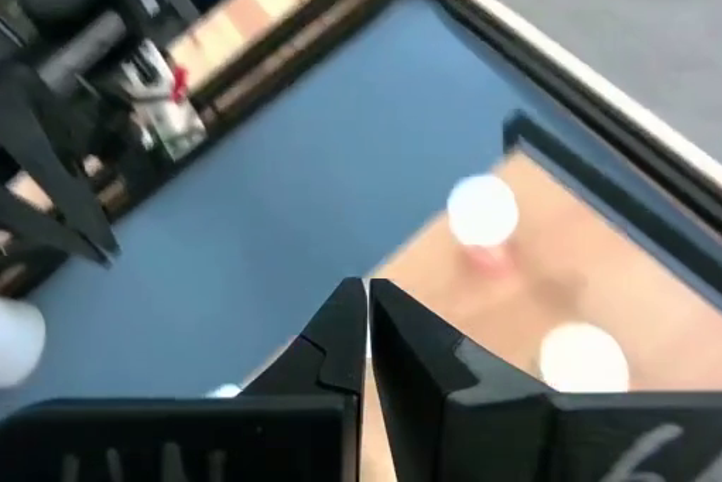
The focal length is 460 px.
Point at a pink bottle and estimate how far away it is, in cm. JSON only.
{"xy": [482, 209], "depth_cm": 18.5}
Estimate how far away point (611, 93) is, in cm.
39.3
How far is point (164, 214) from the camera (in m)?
0.515
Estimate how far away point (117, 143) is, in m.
0.470
